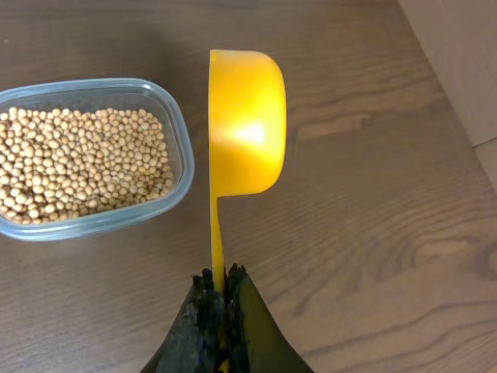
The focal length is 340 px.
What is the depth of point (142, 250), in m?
0.315
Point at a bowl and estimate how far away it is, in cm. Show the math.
Position in the image: (89, 94)
Edge pixels: (68, 81), (89, 233)
Size in pixels = √((89 − 68)² + (233 − 81)²) = 153 px
Actual size ≈ 12.1 cm
Depth = focal length × actual size / size in pixels = 340 × 12.1 / 153 = 26.9 cm
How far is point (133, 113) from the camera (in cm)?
30.3
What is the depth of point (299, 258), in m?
0.356
